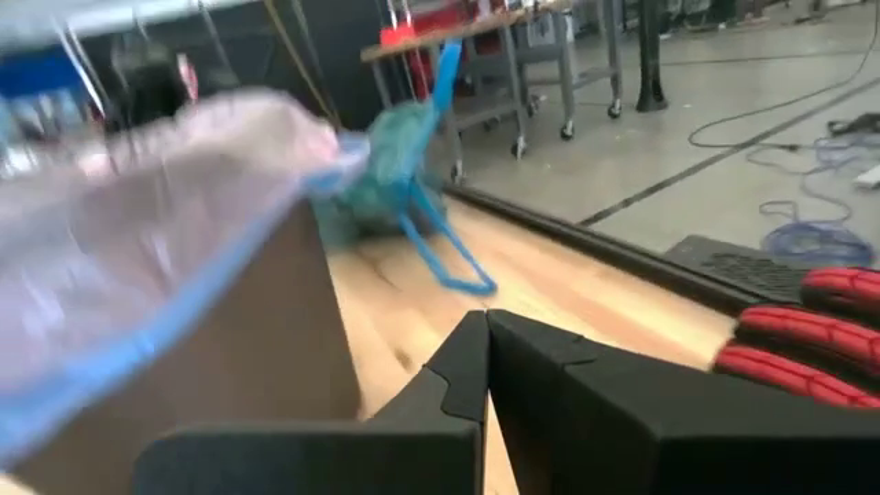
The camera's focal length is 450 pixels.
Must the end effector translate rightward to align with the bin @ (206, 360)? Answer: no
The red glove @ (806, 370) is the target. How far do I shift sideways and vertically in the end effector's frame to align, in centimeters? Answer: 17.6 centimeters right, 8.1 centimeters down
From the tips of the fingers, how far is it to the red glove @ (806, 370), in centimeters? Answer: about 21.5 centimeters
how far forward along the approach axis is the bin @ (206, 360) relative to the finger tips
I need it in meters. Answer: about 0.100 meters
